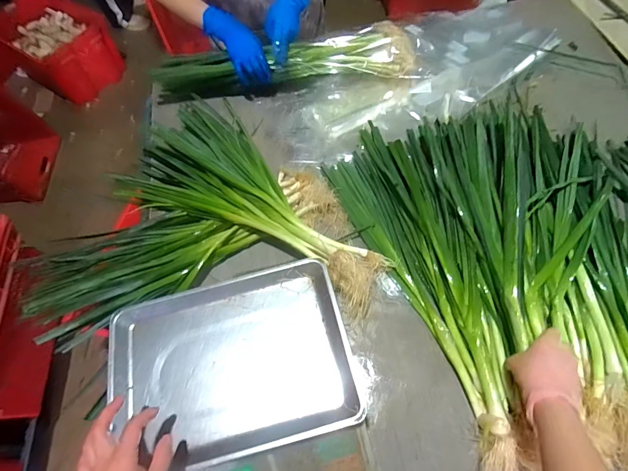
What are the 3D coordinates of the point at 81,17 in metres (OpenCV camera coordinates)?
(-1.309, -1.227, 2.136)

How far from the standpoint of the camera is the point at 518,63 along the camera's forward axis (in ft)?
2.828

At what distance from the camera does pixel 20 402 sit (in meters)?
1.138

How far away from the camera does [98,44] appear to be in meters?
1.954

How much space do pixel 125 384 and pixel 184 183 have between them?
409mm

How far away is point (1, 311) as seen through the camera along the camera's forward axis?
43.84 inches

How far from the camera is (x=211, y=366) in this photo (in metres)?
0.536

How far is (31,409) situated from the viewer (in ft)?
3.869

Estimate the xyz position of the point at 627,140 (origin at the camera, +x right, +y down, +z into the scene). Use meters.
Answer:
(0.656, -0.199, 0.754)

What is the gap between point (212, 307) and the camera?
573 mm

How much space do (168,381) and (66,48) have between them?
2.037m

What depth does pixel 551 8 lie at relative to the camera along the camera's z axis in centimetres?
98.2

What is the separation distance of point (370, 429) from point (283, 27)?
0.841 metres

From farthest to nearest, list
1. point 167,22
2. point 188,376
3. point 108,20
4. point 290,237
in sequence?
point 108,20 → point 167,22 → point 290,237 → point 188,376

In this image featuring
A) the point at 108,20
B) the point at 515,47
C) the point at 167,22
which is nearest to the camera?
the point at 515,47

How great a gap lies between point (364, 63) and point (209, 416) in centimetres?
78.2

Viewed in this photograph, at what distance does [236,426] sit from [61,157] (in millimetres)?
1870

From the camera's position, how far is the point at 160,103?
3.135 ft

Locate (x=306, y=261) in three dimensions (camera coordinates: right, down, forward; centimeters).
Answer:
(-1.1, 4.3, 58.6)

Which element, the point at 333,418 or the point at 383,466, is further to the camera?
the point at 383,466

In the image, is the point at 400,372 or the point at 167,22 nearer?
the point at 400,372

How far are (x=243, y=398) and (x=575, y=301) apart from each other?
21.81 inches

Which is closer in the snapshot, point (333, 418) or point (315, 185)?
point (333, 418)
